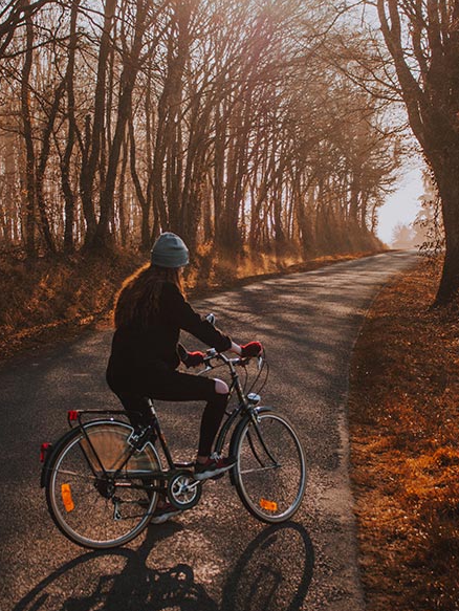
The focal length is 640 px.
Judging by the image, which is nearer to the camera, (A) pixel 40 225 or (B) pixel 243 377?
(B) pixel 243 377

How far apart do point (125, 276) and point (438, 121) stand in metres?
10.0

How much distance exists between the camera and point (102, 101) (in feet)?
65.2

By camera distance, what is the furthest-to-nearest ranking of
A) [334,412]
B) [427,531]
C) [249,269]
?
[249,269] > [334,412] > [427,531]

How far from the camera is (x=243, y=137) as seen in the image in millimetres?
31991

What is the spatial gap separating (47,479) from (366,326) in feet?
36.3

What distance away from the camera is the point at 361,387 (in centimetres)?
934

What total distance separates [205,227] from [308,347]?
3083 cm

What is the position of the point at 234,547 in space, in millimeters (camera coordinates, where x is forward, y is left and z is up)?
(4402, -32, -1662)

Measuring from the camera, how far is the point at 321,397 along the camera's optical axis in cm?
868

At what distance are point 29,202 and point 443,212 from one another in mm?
11829

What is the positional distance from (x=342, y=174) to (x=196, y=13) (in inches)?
989

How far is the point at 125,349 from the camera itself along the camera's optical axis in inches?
173

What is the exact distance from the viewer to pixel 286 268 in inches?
1273

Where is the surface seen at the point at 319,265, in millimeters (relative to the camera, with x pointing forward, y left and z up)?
(33403, -4667, 2075)

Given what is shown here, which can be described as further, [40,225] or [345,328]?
[40,225]

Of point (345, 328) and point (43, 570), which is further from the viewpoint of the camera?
point (345, 328)

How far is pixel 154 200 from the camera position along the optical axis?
94.5ft

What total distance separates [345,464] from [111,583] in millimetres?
3020

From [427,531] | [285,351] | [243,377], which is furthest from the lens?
[285,351]

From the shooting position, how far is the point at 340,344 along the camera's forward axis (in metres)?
12.3

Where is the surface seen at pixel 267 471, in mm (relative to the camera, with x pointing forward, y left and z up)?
(5172, -308, -1335)

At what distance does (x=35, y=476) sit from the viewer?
551cm
